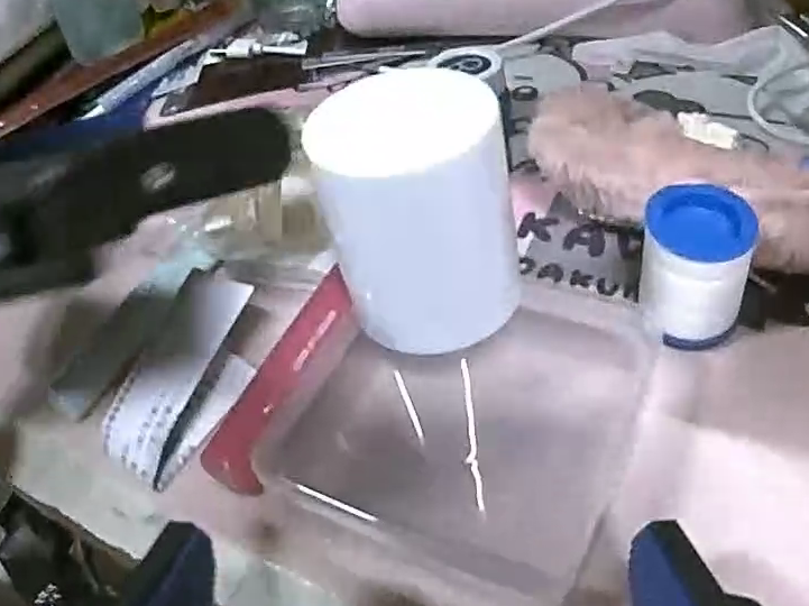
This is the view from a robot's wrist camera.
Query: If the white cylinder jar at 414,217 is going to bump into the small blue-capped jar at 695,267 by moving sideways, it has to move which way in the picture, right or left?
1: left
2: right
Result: 2
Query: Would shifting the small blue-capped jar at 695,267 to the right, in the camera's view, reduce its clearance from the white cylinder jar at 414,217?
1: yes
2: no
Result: 2
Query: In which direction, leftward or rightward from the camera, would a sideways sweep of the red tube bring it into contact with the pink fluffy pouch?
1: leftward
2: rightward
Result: 2
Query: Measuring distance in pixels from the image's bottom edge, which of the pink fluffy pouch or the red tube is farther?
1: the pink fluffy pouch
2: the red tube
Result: 1
